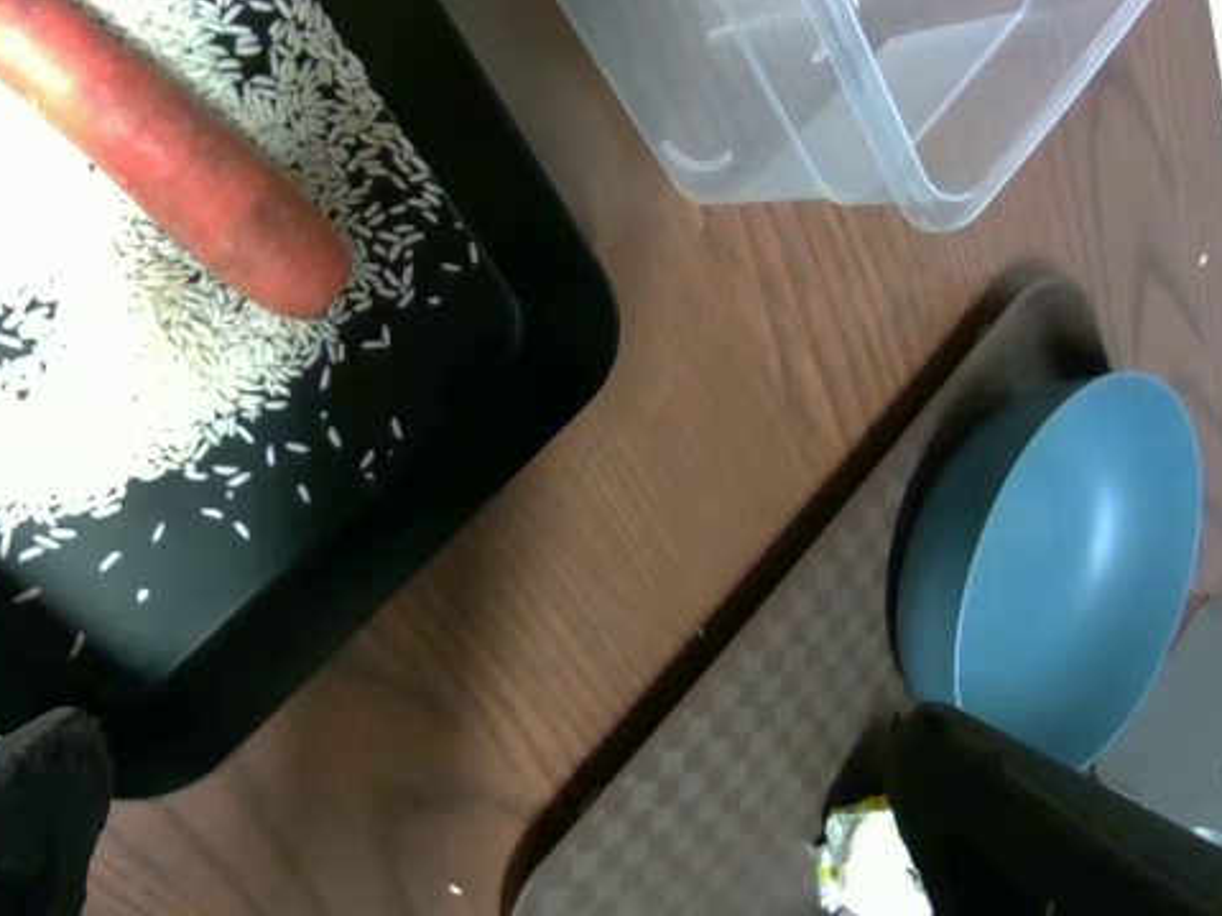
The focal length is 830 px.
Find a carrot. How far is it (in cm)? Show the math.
Position in the image: (220, 200)
Edges: (103, 169), (180, 84)
Size in pixels = √((180 - 103)² + (169 - 84)²) = 115 px
Actual size ≈ 2.7 cm
Depth = focal length × actual size / size in pixels = 830 × 2.7 / 115 = 19.5 cm
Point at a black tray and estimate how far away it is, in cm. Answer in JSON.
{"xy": [184, 682], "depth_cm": 22.9}
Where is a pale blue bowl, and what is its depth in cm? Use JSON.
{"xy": [1052, 537], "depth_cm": 42.8}
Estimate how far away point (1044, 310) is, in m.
0.392
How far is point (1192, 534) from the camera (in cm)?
41.5
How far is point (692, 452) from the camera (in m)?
0.313
